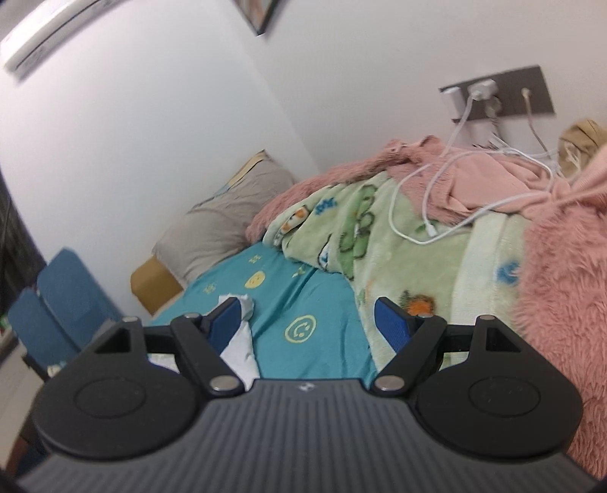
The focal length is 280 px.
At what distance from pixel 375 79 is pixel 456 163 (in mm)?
421

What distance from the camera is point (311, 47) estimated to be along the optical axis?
2.579ft

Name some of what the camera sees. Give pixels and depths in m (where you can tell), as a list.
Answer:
- pillow (219,231): 1.110 m
- shirt (242,341)

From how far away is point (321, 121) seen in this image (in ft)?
3.55

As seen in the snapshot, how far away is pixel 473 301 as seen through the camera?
0.670 ft

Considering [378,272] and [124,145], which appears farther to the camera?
[124,145]

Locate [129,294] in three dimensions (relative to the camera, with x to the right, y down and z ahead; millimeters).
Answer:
(-927, 308, 1229)

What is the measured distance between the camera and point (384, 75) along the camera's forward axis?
623 millimetres

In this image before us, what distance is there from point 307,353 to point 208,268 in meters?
0.70

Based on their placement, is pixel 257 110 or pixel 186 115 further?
pixel 257 110

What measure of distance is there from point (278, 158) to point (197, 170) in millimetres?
407

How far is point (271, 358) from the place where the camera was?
493 millimetres

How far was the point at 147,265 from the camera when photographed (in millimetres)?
1174

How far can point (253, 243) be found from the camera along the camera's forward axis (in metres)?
1.11

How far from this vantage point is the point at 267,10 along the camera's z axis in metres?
0.77

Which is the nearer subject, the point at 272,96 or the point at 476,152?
the point at 476,152

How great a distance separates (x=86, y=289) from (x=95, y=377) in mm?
1547

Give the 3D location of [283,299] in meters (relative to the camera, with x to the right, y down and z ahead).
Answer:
(-0.058, 0.149, 0.638)
